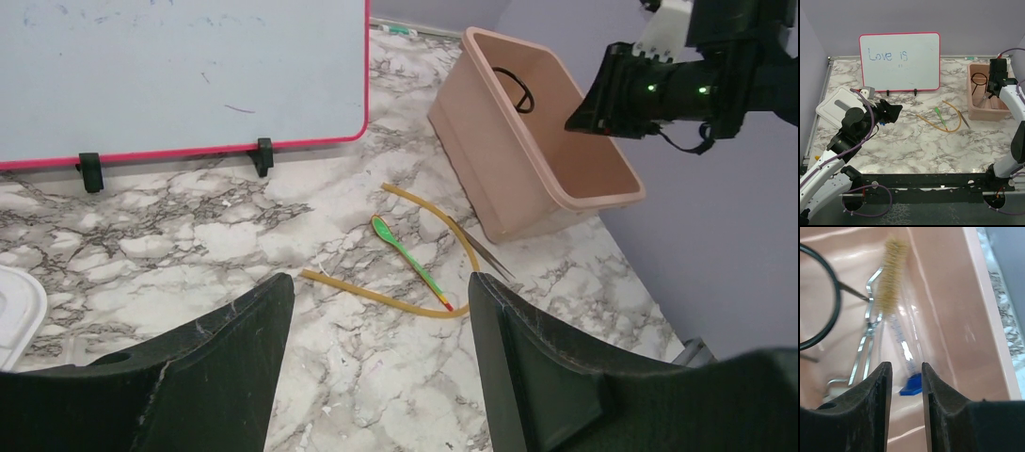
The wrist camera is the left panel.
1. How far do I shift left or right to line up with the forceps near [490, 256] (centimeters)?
Probably 12.7 cm to the right.
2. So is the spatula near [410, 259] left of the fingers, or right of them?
It's right for the spatula near [410, 259].
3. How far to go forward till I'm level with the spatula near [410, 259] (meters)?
Approximately 0.204 m.
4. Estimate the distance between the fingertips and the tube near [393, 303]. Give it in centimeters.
30.2 cm in a straight line.
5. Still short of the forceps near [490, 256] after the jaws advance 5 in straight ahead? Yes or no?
Yes
